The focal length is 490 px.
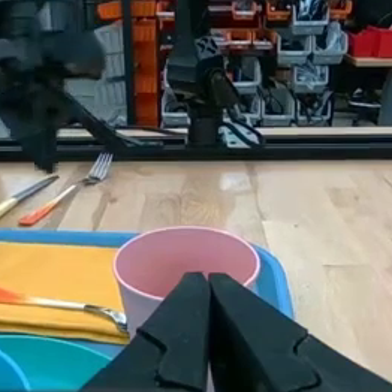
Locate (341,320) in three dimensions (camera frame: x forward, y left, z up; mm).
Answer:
(403, -119, -103)

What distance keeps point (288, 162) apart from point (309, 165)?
0.032m

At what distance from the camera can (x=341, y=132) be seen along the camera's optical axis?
0.869 m

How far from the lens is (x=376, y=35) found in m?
2.420

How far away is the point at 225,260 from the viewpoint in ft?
0.873

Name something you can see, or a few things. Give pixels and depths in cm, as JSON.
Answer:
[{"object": "fork", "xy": [77, 184], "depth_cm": 66.7}]

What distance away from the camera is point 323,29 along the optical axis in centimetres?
234.8

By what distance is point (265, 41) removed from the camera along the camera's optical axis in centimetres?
241.2

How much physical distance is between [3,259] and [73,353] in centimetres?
18.6

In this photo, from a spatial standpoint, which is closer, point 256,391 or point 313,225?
point 256,391

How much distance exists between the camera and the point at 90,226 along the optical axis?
55.1cm

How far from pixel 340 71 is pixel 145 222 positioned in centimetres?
212.0

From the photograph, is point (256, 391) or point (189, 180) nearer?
point (256, 391)

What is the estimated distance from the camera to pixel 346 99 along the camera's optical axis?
2.980m

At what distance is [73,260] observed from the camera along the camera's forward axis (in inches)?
17.70

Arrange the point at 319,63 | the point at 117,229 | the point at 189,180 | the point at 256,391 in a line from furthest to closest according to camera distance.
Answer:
the point at 319,63 > the point at 189,180 > the point at 117,229 > the point at 256,391

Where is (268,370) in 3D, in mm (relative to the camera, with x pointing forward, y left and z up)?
(63, -9, -23)

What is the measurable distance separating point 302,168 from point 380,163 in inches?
4.73
